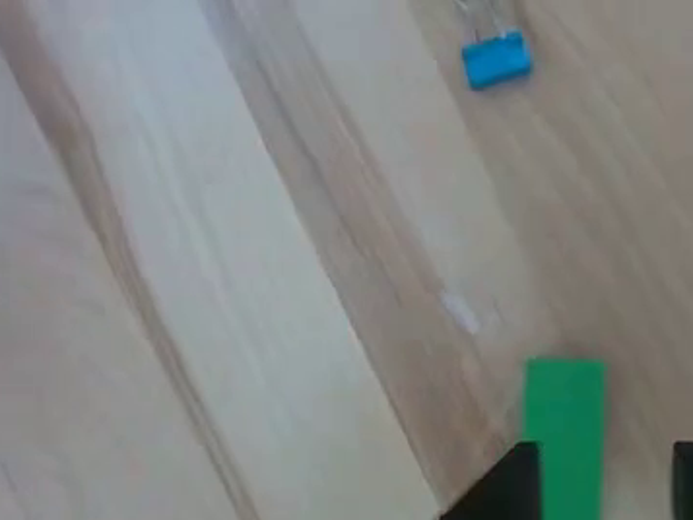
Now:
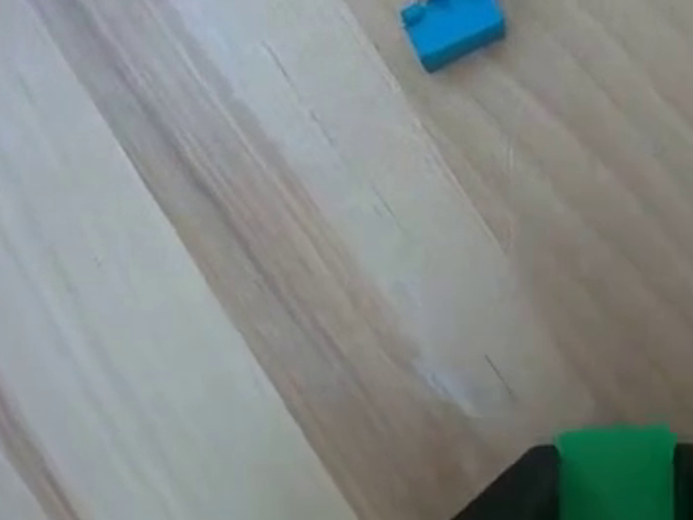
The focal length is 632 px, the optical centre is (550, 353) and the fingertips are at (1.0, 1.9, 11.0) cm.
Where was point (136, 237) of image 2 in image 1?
[258, 183]
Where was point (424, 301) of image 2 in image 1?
[452, 248]
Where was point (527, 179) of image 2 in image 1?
[532, 174]
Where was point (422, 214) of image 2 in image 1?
[457, 188]
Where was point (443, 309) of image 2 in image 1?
[464, 256]
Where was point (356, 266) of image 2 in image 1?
[406, 219]
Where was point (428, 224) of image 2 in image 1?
[461, 195]
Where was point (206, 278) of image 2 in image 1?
[300, 217]
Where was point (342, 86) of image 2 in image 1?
[415, 93]
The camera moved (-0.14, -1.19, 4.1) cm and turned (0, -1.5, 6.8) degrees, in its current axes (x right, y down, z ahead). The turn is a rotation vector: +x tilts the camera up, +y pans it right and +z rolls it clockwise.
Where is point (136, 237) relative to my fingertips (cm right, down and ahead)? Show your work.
Same point in image 1: (258, 183)
Lens distortion: small
Without the rotation = (258, 183) rotated by (0, 1.5, -6.8) degrees = (260, 219)
Disparity in x = 260 − 136 = 124 px
Pixels from centre = 260 − 550 = -290 px
Depth = (focal length × move right − pixels from centre × move ahead) ÷ disparity = (632 × (-0.14) − (-290) × 4.1) ÷ 124 = (-88.48 − (-1189)) ÷ 124 = 1100.52 ÷ 124 = 8.9 cm
Right of the camera = (x − centre x) × depth ÷ focal length = (136 − 550) × 8.9 ÷ 632 = -5.8 cm
Down from the camera = (y − centre y) × depth ÷ focal length = (237 − 353) × 8.9 ÷ 632 = -1.6 cm
From the fingertips = (right, down, depth) − fingertips = (-5.8, -1.6, 8.9) − (1.0, 1.9, 11.0) = (-6.8, -3.5, -2.1) cm
Would the fingertips close on that exact spot? no
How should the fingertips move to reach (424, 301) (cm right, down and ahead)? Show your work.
Same point in image 1: (452, 248)
Lens distortion: small
Without the rotation = (452, 248) rotated by (0, 1.5, -6.8) degrees = (457, 260)
Disparity in y = 260 − 301 = -41 px
Pixels from centre = 260 − 353 = -93 px
Depth = (focal length × move down − pixels from centre × move ahead) ÷ disparity = (632 × (-1.19) − (-93) × 4.1) ÷ (-41) = (-752.08 − (-381.3)) ÷ (-41) = -370.78 ÷ (-41) = 9.0 cm
Right of the camera = (x − centre x) × depth ÷ focal length = (424 − 550) × 9.0 ÷ 632 = -1.8 cm
Down from the camera = (y − centre y) × depth ÷ focal length = (301 − 353) × 9.0 ÷ 632 = -0.7 cm
From the fingertips = (right, down, depth) − fingertips = (-1.8, -0.7, 9.0) − (1.0, 1.9, 11.0) = (-2.8, -2.6, -2.0) cm
Would the fingertips close on that exact spot? no
